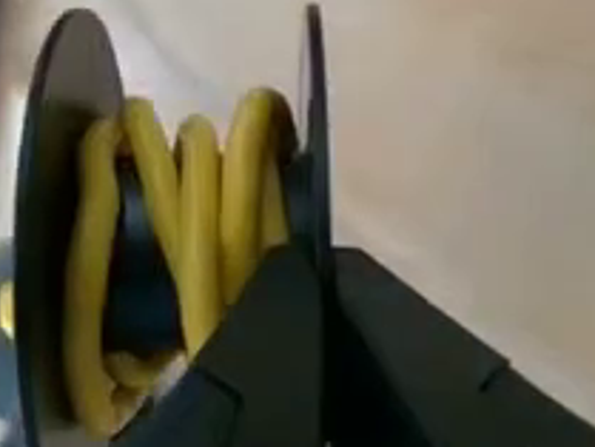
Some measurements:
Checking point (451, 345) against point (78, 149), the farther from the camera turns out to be point (78, 149).
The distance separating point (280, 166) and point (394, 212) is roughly 9 cm.
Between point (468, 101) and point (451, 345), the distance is 12 cm.
